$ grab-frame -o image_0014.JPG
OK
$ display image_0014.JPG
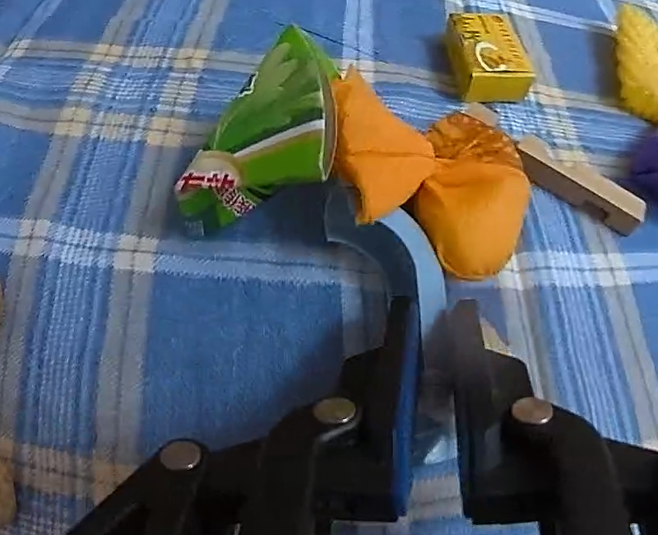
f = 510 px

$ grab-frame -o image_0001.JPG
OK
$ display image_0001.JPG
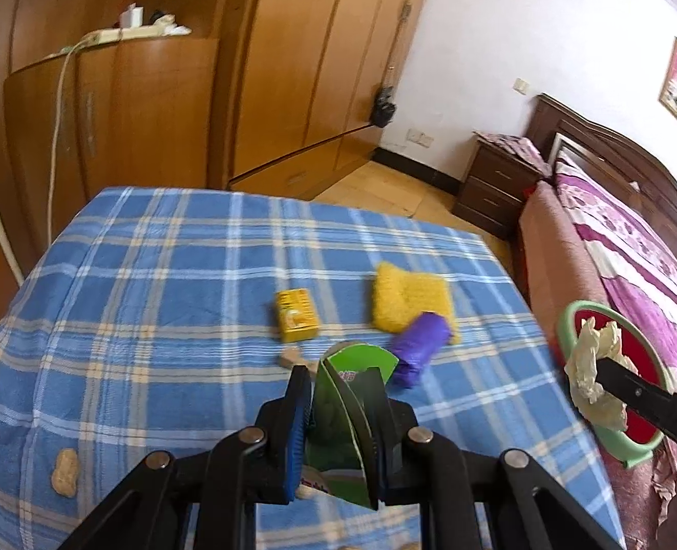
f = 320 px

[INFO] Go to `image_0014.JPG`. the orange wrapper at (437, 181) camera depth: 12.5 centimetres
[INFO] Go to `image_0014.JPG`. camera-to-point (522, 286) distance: 14.7 centimetres
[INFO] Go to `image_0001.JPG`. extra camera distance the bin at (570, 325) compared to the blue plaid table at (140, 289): 6.5 centimetres
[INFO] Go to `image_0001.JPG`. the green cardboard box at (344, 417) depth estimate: 9.0 centimetres
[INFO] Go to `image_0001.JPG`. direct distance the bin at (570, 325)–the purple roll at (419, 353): 22.9 centimetres
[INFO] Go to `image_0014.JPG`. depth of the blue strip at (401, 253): 12.5 centimetres
